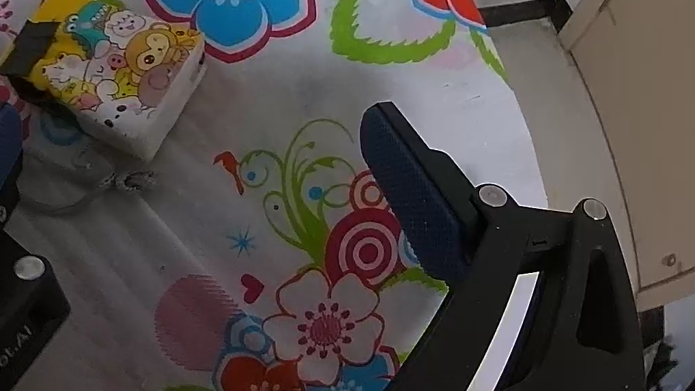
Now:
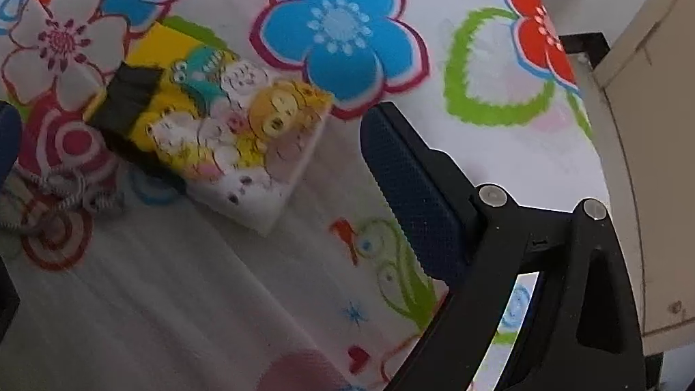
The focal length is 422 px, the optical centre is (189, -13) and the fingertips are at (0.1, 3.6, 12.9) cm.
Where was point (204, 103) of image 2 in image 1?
[90, 47]
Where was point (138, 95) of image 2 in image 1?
[39, 45]
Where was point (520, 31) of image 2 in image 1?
out of view
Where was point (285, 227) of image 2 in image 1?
[169, 157]
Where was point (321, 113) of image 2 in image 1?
[191, 49]
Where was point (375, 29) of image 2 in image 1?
out of view
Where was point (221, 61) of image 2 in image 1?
[107, 13]
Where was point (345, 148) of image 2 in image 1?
[229, 86]
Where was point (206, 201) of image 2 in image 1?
[92, 131]
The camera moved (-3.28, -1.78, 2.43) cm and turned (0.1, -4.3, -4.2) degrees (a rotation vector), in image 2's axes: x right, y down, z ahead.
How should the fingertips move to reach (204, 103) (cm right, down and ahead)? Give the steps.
Match in image 1: (90, 47)
Lens distortion: small
With the camera's turn undone = (90, 47) rotated by (-0.1, 4.3, 4.2) degrees = (119, 41)
Shift in x = 119 - 204 = -85 px
Pixels from centre = 119 - 189 = -70 px
Depth = (focal length * move right - pixels from centre * move ahead) / shift = (422 * (-3.28) - (-70) * 2.43) / (-85) = (-1384.16 - (-170.1)) / (-85) = -1214.06 / (-85) = 14.3 cm
Right of the camera = (x - centre x) * depth / focal length = (204 - 189) * 14.3 / 422 = 0.5 cm
Down from the camera = (y - centre y) * depth / focal length = (103 - (-13)) * 14.3 / 422 = 3.9 cm
Offset = (right, down, depth) - fingertips = (0.5, 3.9, 14.3) - (0.1, 3.6, 12.9) = (0.4, 0.3, 1.4) cm
Between the fingers? maybe
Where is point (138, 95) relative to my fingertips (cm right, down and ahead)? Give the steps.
Match in image 1: (39, 45)
Lens distortion: too large to triangulate
Depth ≈ 14.1 cm
Right of the camera = (x - centre x) * depth / focal length = (138 - 189) * 14.1 / 422 = -1.7 cm
Down from the camera = (y - centre y) * depth / focal length = (95 - (-13)) * 14.1 / 422 = 3.6 cm
Offset = (right, down, depth) - fingertips = (-1.7, 3.6, 14.1) - (0.1, 3.6, 12.9) = (-1.8, 0.0, 1.2) cm
Between the fingers? maybe
